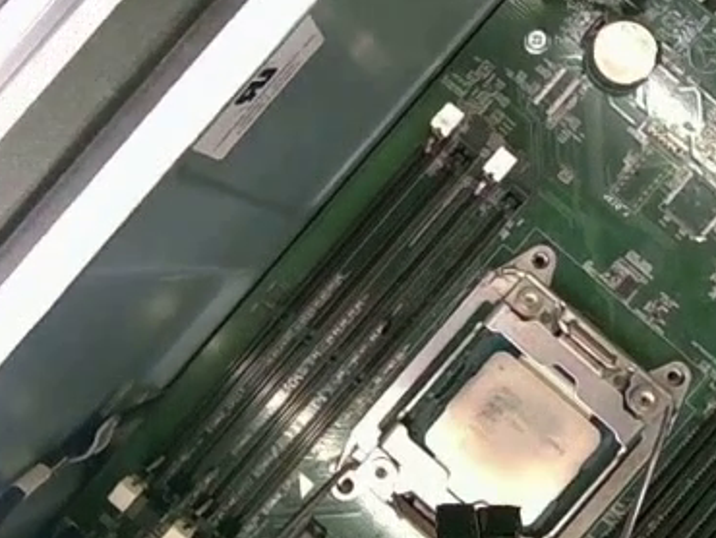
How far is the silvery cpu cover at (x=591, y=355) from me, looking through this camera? 0.232 m
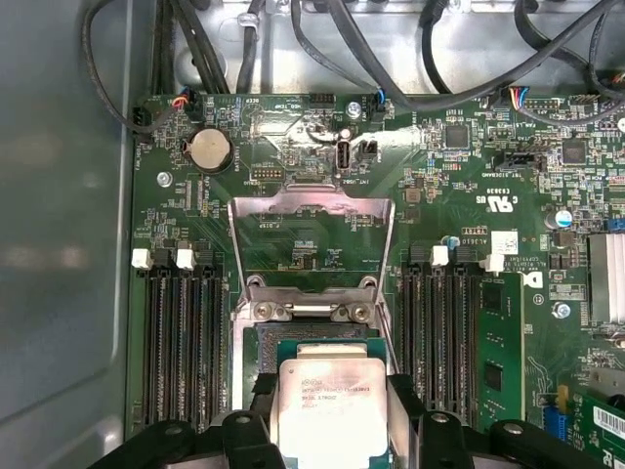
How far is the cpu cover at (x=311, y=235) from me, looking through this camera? 0.191 m
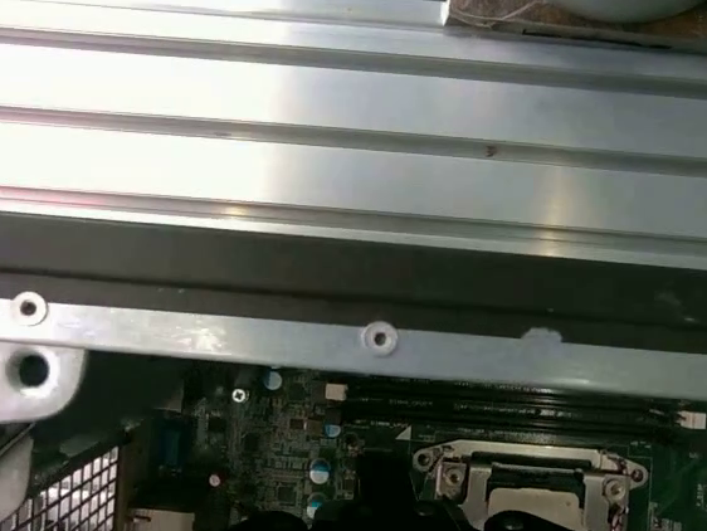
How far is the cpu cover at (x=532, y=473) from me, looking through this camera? 0.210 m
